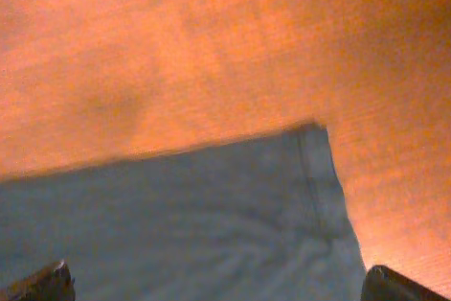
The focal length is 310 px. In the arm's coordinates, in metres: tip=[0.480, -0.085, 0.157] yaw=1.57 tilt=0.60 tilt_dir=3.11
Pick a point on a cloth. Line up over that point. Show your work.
Cloth: pixel (202, 237)
Where the gripper would land: (213, 240)
Gap right in the picture ≈ -0.009 m
Gap up in the picture ≈ 0.002 m
Picture right, in the arm's axes = (cos(yaw), sin(yaw)) = (cos(1.57), sin(1.57)) = (0.001, 1.000)
Picture up, in the arm's axes = (-sin(yaw), cos(yaw)) = (-1.000, 0.001)
Move = gap right × picture right + gap up × picture up = -0.009 × (0.001, 1.000) + 0.002 × (-1.000, 0.001) = (-0.002, -0.009) m
New position = tip + move = (0.480, -0.085) + (-0.002, -0.009) = (0.478, -0.094) m
Distance to move = √((-0.002)² + (-0.009)²) = 0.009 m
Lined up before moving (within 0.02 m)? 0.009 < 0.02, so yes
